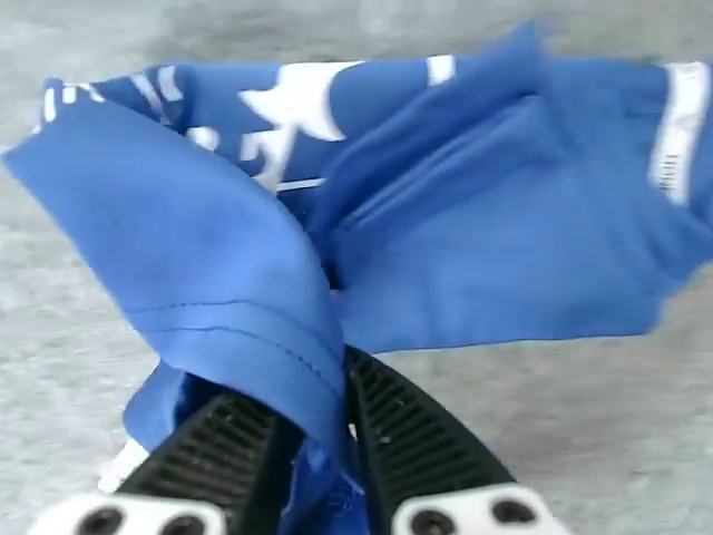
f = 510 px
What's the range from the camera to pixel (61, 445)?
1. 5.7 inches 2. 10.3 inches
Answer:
2. 10.3 inches
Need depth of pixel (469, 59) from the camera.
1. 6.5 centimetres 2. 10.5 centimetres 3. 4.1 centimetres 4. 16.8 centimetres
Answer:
4. 16.8 centimetres
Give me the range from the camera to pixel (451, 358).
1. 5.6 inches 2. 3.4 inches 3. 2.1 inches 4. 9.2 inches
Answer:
4. 9.2 inches
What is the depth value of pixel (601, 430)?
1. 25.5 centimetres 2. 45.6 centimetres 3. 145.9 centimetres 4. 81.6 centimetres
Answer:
1. 25.5 centimetres
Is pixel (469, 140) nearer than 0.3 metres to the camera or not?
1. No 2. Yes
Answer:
2. Yes
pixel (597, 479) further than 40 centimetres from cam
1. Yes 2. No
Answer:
2. No
